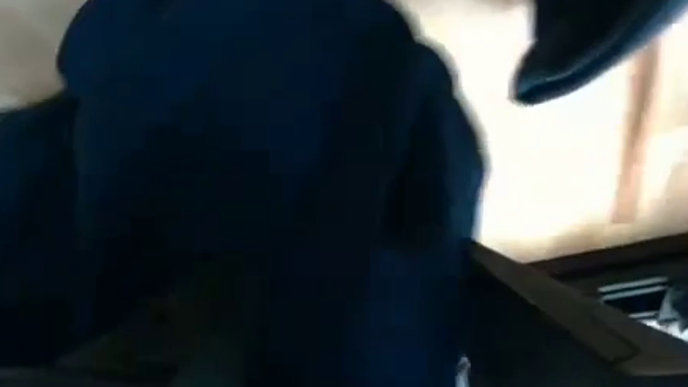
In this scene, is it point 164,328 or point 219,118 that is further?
point 219,118

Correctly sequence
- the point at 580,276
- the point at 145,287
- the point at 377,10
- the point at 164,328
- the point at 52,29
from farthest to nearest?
the point at 580,276 > the point at 52,29 > the point at 377,10 > the point at 145,287 > the point at 164,328

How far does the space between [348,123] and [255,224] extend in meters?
0.026

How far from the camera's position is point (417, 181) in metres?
0.102

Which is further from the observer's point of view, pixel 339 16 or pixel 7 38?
pixel 7 38

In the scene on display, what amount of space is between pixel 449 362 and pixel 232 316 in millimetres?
40

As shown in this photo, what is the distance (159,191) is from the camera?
9.4 cm

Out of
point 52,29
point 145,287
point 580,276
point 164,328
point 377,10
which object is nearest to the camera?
point 164,328

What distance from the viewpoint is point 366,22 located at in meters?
0.112

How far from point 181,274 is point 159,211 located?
13 mm

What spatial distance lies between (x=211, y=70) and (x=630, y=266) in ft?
0.865

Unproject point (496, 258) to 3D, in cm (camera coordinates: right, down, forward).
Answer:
(2.7, 1.2, 9.3)

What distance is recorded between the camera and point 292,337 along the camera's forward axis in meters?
0.086

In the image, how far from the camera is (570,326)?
6.8cm

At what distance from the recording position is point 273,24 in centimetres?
10.5

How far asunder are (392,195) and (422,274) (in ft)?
0.052

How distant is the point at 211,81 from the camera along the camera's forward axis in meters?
0.100

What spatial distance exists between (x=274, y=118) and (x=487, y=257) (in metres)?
0.047

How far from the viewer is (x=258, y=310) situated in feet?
0.287

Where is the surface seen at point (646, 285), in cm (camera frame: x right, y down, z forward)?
(16.0, 4.9, 28.1)

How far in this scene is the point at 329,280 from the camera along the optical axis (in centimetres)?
8.8

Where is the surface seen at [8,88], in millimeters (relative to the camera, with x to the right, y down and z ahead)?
(-116, -36, 170)
